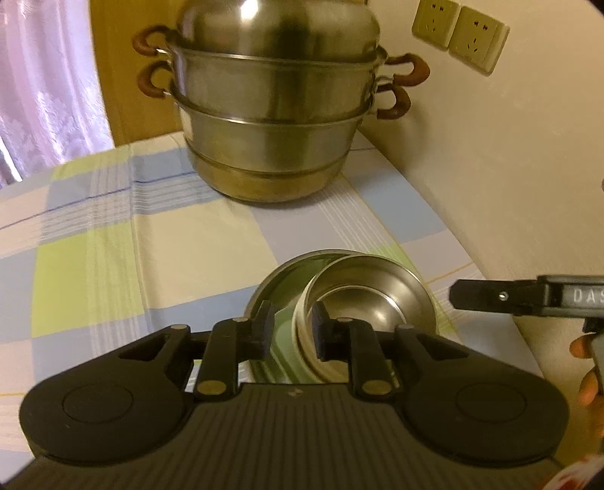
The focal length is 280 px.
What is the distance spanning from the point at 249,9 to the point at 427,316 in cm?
33.1

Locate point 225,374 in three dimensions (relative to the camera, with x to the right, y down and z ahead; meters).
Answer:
(-0.018, 0.035, 0.066)

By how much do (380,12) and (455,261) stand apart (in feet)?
1.593

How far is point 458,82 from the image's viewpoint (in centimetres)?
33.2

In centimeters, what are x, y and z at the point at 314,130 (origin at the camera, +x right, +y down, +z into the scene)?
(2.2, -12.2, 30.1)

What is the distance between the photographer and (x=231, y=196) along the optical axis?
384 millimetres

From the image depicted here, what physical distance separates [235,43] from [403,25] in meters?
0.353

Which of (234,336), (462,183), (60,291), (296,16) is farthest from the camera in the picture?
(462,183)

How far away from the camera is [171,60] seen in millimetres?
269

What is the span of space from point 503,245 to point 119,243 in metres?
0.556

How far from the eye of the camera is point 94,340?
0.810 ft

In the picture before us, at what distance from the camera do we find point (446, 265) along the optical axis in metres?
0.382

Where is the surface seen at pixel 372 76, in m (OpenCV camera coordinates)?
(0.093, -0.196, 0.289)

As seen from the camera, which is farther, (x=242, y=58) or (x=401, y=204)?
(x=401, y=204)

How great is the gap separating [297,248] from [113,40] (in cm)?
44.5

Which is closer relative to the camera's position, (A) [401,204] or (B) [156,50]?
(B) [156,50]

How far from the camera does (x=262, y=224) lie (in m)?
0.383

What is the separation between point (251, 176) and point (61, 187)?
0.362 m

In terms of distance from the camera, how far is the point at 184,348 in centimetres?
8.4

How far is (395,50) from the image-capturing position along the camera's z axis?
415 mm

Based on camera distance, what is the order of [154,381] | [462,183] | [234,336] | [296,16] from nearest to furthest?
[154,381], [234,336], [296,16], [462,183]

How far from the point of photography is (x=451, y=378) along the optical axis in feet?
0.190

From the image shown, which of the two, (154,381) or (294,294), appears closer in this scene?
(154,381)
